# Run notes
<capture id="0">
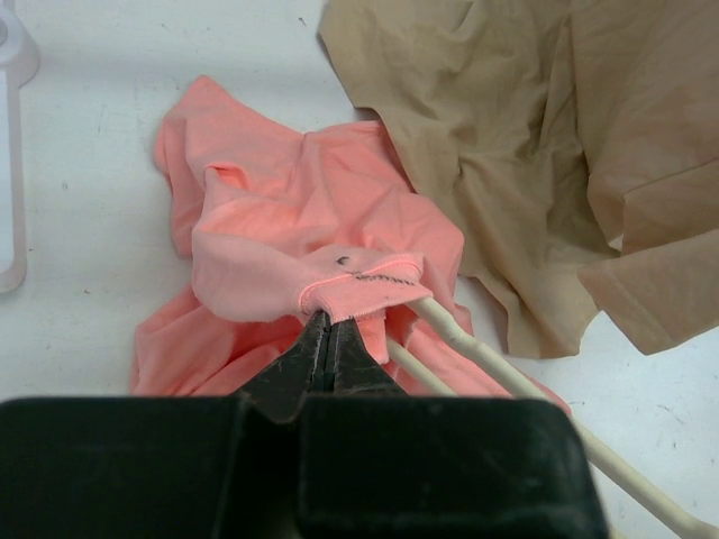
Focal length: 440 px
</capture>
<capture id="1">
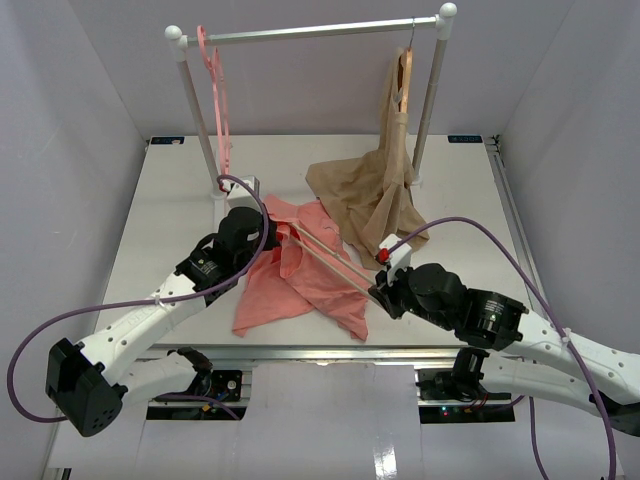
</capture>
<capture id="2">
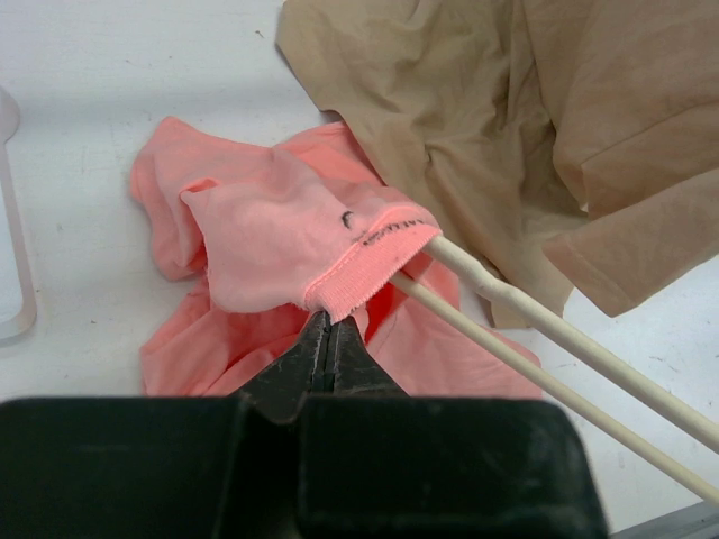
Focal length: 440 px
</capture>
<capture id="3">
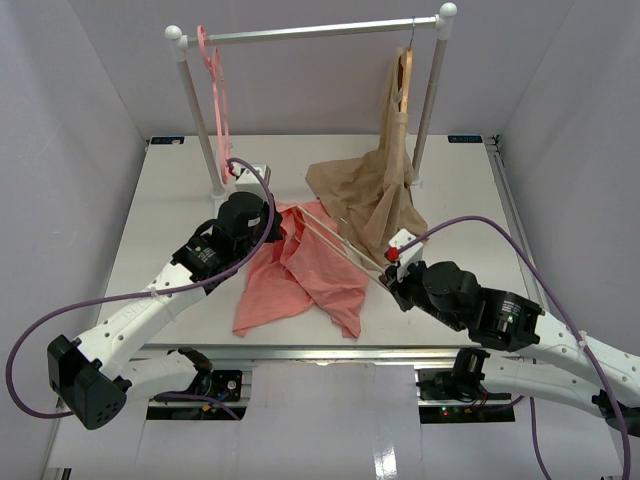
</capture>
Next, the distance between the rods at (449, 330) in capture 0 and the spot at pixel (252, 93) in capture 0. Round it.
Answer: roughly 31 centimeters
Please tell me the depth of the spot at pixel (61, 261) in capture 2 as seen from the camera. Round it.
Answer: roughly 35 centimeters
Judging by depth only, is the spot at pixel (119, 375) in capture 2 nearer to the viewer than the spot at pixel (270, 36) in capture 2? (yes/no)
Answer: yes
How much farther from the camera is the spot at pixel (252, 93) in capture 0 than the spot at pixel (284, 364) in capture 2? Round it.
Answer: 29 centimeters
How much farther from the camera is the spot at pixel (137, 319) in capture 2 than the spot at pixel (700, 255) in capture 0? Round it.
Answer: 10 centimeters
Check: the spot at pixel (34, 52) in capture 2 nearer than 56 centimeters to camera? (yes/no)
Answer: yes
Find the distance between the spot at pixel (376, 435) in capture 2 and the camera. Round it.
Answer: roughly 3 centimeters
